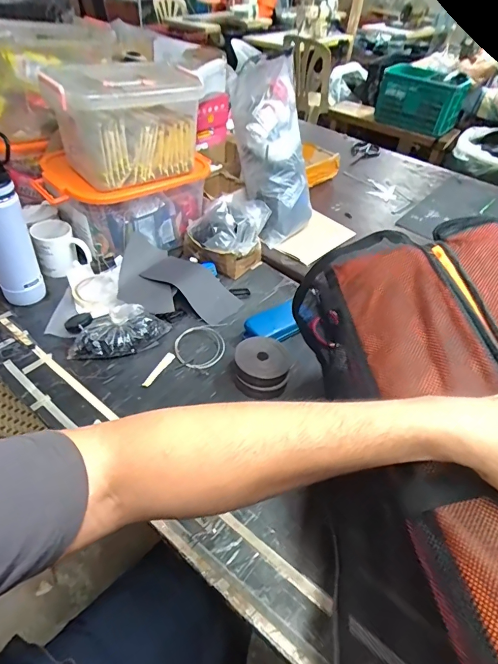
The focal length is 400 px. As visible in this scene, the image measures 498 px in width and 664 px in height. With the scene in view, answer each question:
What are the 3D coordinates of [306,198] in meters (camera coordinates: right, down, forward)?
(0.145, -0.339, 1.008)

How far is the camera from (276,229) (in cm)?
100.3

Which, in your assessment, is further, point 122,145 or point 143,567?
point 122,145

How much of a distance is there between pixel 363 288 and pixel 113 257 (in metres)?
0.579

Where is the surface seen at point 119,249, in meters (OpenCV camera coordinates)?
(-0.292, -0.184, 0.893)

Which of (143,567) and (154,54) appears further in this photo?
(154,54)

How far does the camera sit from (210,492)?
287 mm

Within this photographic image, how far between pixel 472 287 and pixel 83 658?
0.639m

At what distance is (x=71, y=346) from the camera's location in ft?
2.319

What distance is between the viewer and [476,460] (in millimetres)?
265

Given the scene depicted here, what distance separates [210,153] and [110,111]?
56.7cm

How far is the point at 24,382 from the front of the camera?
672 millimetres

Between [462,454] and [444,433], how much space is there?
0.019 m

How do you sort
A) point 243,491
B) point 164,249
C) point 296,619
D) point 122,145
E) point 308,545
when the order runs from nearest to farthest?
point 243,491 < point 296,619 < point 308,545 < point 122,145 < point 164,249

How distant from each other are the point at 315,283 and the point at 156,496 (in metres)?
0.367

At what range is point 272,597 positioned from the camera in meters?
0.478

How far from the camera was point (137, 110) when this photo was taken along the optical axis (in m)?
0.730

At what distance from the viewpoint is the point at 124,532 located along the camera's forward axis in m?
1.198

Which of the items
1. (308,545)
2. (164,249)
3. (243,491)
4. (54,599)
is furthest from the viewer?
(54,599)

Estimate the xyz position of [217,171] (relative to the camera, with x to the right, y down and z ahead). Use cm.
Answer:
(-8.8, -44.4, 110.3)

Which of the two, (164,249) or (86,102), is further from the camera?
(164,249)

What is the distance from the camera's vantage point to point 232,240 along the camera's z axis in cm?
89.5

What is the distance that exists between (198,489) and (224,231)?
0.688m
